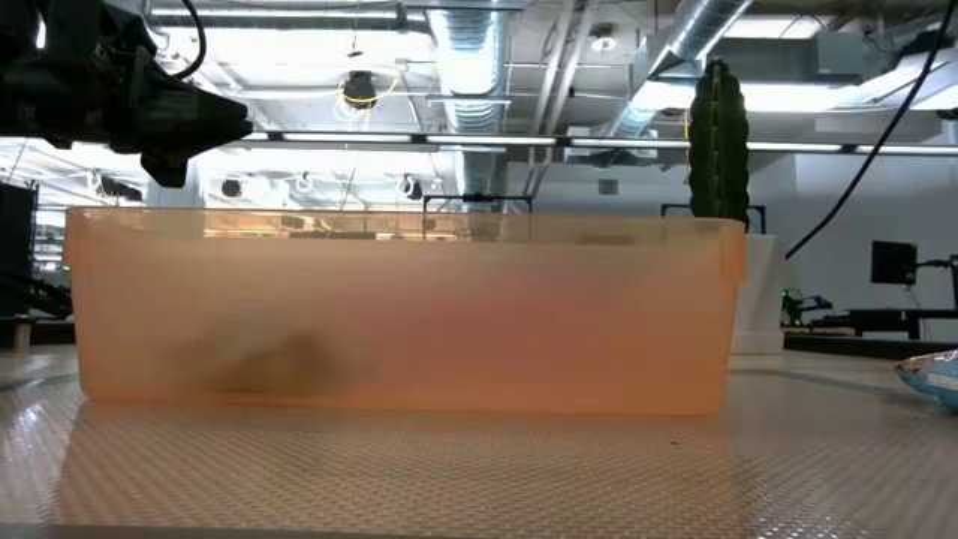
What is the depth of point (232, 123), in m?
0.420
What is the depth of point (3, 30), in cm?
36.3
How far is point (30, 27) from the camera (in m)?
0.378
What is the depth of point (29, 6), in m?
0.377
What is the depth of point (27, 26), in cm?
37.5
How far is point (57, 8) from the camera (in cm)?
30.6
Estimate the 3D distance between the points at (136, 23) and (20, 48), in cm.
8.7
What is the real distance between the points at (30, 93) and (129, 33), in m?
0.088
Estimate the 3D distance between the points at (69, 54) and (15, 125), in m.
0.109
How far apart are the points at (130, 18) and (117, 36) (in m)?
0.018
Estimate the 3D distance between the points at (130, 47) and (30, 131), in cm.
10.1
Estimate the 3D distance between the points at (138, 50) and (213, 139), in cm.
8.0
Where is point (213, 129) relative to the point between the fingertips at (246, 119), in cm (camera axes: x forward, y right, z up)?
0.4, -3.0, -0.8
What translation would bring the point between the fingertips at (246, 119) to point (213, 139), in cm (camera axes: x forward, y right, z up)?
0.2, -2.9, -1.7
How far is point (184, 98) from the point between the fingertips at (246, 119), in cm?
4.6
